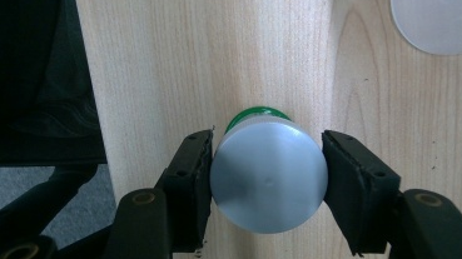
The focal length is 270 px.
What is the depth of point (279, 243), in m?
0.154
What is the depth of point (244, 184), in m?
0.088
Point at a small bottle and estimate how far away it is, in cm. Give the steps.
Location: (268, 168)
Endpoints: (243, 228), (295, 124)
Apparent span = sqrt((295 - 243)^2 + (228 - 124)^2) = 116 px
Actual span ≈ 3.9 cm
Distance from the camera = focal length * actual span / apparent span = 270 * 3.9 / 116 = 9.1 cm
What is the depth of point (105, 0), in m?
0.129
